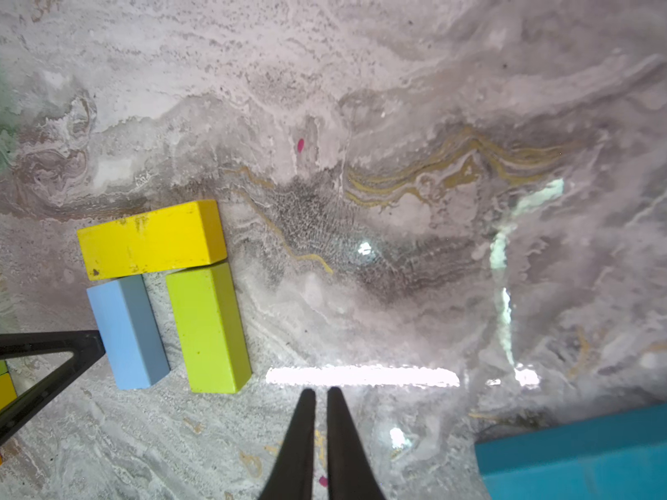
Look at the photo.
<question>Camera-to-surface at (x=182, y=214) range? Use a full sentence.</question>
<answer>Looking through the camera, the surface at (x=182, y=214) is about 0.129 metres away.</answer>
<question>The surface at (x=552, y=257) and the surface at (x=531, y=441): distance? Use a full sentence.</question>
<answer>A straight line from the surface at (x=552, y=257) to the surface at (x=531, y=441) would be 0.067 metres long.</answer>
<question>How far is the surface at (x=648, y=147) away from the surface at (x=182, y=214)? Use a full sentence.</question>
<answer>The distance separating the surface at (x=648, y=147) and the surface at (x=182, y=214) is roughly 0.175 metres.</answer>
<question>How far is it from the surface at (x=381, y=441) over to the surface at (x=438, y=453)? Use a full sentence.</question>
<answer>The actual distance between the surface at (x=381, y=441) and the surface at (x=438, y=453) is close to 0.025 metres.</answer>
